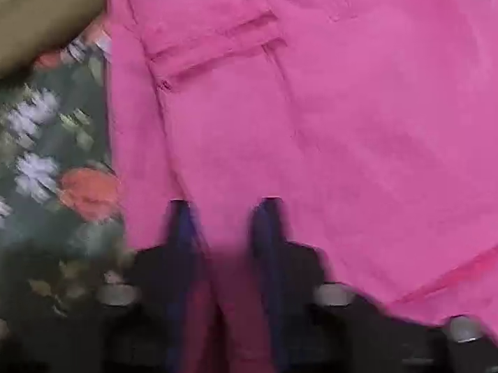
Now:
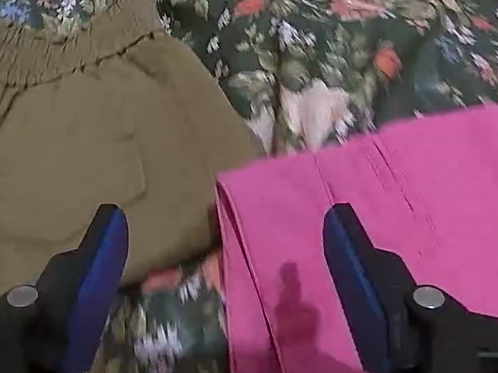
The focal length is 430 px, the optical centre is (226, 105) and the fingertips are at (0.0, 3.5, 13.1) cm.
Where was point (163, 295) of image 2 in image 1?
[49, 70]
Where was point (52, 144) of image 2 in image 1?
out of view
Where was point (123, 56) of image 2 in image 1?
out of view
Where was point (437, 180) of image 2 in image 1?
out of view
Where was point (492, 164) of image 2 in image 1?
out of view
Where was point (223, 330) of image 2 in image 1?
[100, 83]
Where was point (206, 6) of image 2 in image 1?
out of view
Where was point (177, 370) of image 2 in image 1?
[46, 128]
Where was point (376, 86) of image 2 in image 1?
out of view
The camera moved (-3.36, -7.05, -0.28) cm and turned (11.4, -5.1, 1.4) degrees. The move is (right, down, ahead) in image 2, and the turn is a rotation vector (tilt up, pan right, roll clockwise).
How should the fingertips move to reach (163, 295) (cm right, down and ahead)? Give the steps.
Same point in image 1: (49, 70)
Lens distortion: too large to triangulate
Depth by eye: about 19.5 cm
Right of the camera: about -3.1 cm
Down from the camera: about 9.4 cm
From the fingertips = (right, down, depth) - fingertips = (-3.1, 9.4, 19.5) - (0.0, 3.5, 13.1) = (-3.1, 5.9, 6.4) cm
Between the fingers? no
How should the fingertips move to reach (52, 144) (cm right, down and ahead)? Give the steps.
Same point in image 1: out of view, so can't triangulate
Depth by eye: about 25.7 cm
Right of the camera: about -11.1 cm
Down from the camera: about 2.5 cm
From the fingertips = (right, down, depth) - fingertips = (-11.1, 2.5, 25.7) - (0.0, 3.5, 13.1) = (-11.1, -1.0, 12.6) cm
Between the fingers? no
